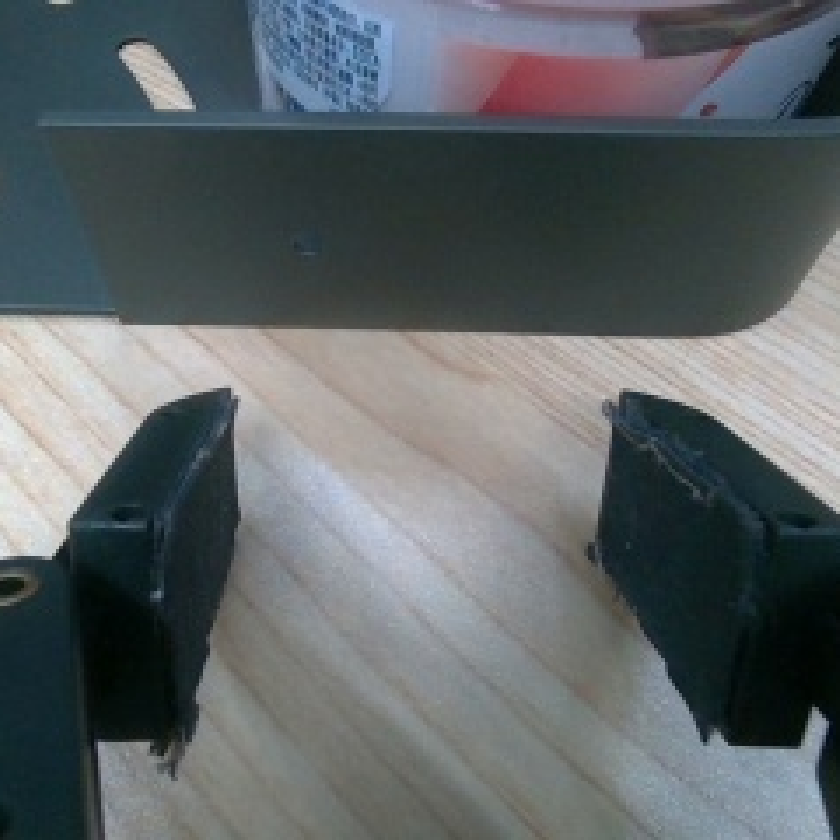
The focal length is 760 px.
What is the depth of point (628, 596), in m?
0.092
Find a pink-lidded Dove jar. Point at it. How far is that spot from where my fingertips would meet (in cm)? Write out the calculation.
Where the fingertips would meet: pixel (405, 464), depth ≈ 11.2 cm
Pink-lidded Dove jar: pixel (698, 61), depth ≈ 8.8 cm
Ahead = object depth − fingertip depth = 8.8 − 11.2 = -2.4 cm
Right of the fingertips ≈ 3.2 cm
Down from the fingertips ≈ -4.8 cm
Distance = √(ahead² + right² + down²) = √((-2.4)² + 3.2² + (-4.8)²) = 6.2 cm
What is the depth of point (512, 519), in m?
0.110
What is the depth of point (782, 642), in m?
0.064
